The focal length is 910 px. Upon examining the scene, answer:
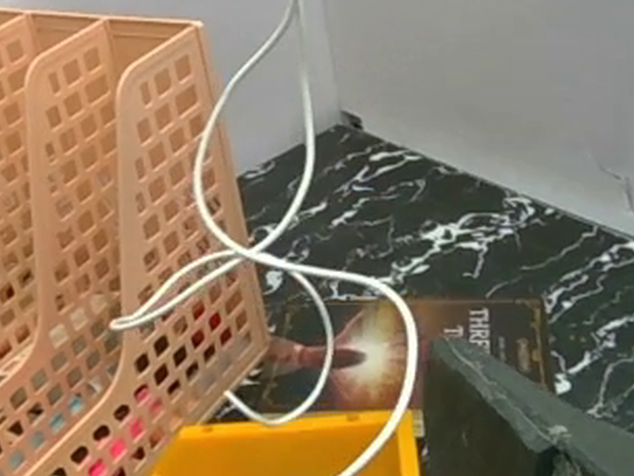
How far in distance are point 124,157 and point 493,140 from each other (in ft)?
1.51

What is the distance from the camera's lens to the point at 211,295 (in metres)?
0.65

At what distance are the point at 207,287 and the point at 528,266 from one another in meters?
0.29

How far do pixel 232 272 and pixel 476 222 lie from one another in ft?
0.89

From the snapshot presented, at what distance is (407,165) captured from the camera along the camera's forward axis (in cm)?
93.6

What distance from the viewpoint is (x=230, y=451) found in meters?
0.55

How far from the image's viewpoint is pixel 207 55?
58.5cm

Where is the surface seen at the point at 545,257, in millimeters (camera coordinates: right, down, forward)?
(188, 17, 776)

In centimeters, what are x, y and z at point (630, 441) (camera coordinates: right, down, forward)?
(3.3, 2.2, 9.9)

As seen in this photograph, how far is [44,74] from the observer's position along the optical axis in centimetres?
57.1

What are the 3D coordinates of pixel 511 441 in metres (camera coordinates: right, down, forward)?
(0.022, 0.023, 0.105)

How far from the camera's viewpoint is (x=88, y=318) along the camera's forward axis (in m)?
0.65

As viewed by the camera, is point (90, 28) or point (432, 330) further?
point (432, 330)

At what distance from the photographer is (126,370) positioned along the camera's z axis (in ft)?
1.89

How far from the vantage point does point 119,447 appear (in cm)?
60.6

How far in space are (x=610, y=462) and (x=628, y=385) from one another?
586 millimetres

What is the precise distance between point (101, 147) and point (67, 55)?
72mm

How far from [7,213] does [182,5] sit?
325 millimetres

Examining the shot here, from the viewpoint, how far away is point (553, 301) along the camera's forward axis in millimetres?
726
